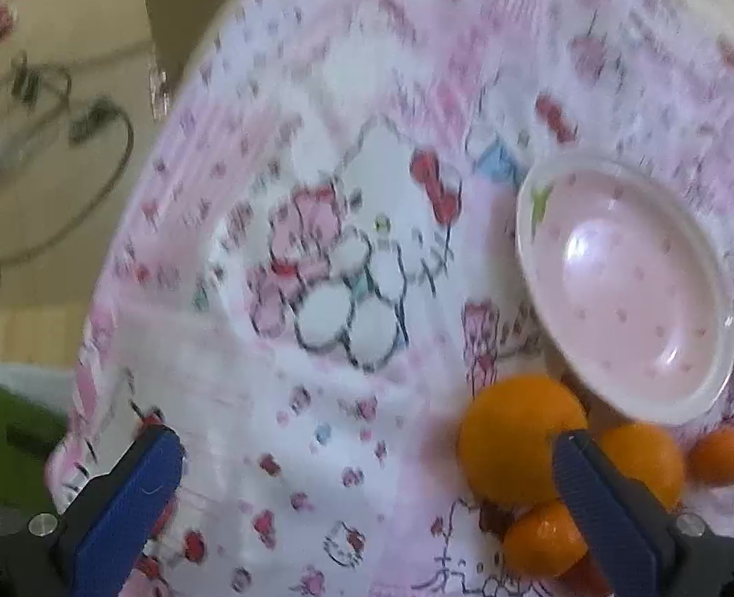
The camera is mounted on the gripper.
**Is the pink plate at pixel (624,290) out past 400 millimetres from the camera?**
no

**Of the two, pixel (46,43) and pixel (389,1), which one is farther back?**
pixel (46,43)

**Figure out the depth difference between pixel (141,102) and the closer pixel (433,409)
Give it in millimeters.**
668 millimetres

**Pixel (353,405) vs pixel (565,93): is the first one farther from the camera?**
no

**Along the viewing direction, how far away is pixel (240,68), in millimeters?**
277 millimetres

